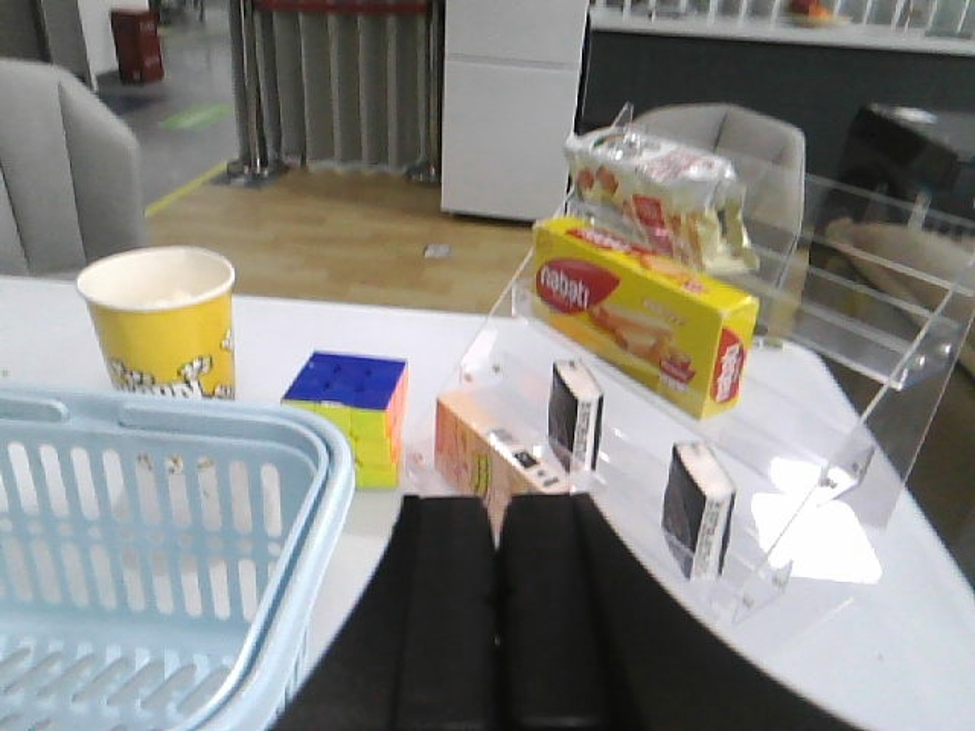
Q: Compared with the colour cube seen at 357,392, which side edge of the frame is the yellow popcorn cup farther from, left or right?
A: Right
Q: If the biscuit packet seen at 672,197 were pushed directly away from the colour cube seen at 357,392, would it move to the right or left in the image?
A: Right
Q: Which way do you tap the biscuit packet seen at 672,197, left or right in this view, to open the gap between it and the yellow popcorn cup?
A: Right
